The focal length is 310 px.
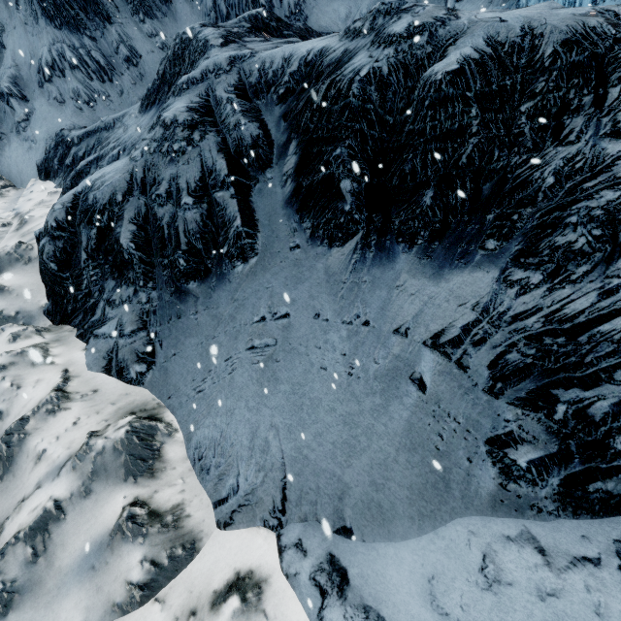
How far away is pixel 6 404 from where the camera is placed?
4164mm

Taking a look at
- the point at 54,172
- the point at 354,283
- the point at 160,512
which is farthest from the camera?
the point at 54,172

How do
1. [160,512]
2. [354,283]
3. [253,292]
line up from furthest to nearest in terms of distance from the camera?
[253,292], [354,283], [160,512]

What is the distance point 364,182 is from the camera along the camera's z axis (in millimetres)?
4594

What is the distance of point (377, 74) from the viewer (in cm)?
448

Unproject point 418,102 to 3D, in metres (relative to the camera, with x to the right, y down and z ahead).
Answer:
(1.41, -2.71, 4.04)

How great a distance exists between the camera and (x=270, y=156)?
5809 millimetres

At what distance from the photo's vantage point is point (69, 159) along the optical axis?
11.9 m

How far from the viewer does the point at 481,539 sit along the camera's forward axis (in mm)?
2717

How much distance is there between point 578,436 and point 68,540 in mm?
4832

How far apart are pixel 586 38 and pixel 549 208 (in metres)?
2.00

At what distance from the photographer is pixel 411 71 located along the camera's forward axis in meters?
4.33

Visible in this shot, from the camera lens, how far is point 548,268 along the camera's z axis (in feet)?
10.2

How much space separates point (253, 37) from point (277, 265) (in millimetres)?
8958

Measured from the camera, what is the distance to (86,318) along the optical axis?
5.61 meters

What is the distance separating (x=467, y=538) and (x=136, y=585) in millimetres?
3002

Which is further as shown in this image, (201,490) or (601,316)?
(201,490)

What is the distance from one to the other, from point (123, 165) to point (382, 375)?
22.9 ft

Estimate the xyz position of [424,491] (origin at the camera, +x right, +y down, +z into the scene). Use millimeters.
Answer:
(1097, 1740, 2986)

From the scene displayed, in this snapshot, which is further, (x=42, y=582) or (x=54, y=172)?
(x=54, y=172)

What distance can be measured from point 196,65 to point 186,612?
1113 cm

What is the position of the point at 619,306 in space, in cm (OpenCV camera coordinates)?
(273, -4, 274)

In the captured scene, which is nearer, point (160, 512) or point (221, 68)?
point (160, 512)
